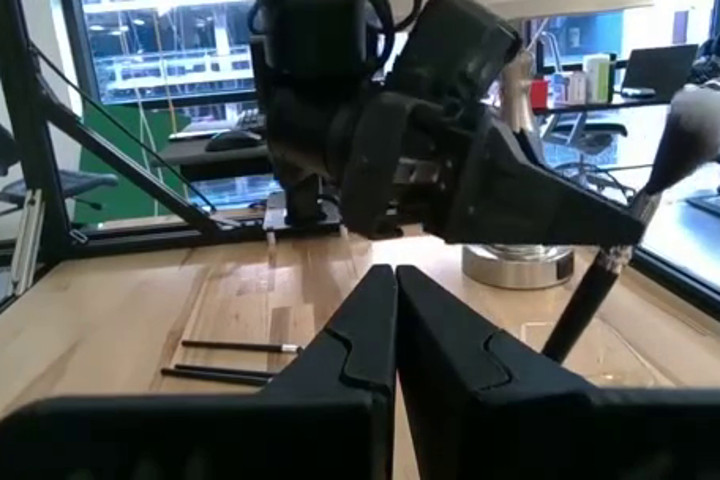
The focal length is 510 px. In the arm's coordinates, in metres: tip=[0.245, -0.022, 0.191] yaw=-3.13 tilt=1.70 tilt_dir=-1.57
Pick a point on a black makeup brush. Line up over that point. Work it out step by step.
Black makeup brush: at (613, 273)
Where the gripper would land: below the image
Error right in the image: about 0.097 m
Error up in the image: about 0.103 m
Image right, in the arm's axes = (cos(yaw), sin(yaw)) = (cos(-3.13), sin(-3.13)) = (-1.000, -0.012)
Image up, in the arm's axes = (-sin(yaw), cos(yaw)) = (0.012, -1.000)
Move = error right * image right + error up * image up = 0.097 * (-1.000, -0.012) + 0.103 * (0.012, -1.000) = (-0.096, -0.104) m
New position = tip + move = (0.245, -0.022) + (-0.096, -0.104) = (0.149, -0.126) m
Distance to move = sqrt((-0.096)^2 + (-0.104)^2) = 0.142 m
Lined up already (within 0.02 m)? 0.142 >= 0.02, so no
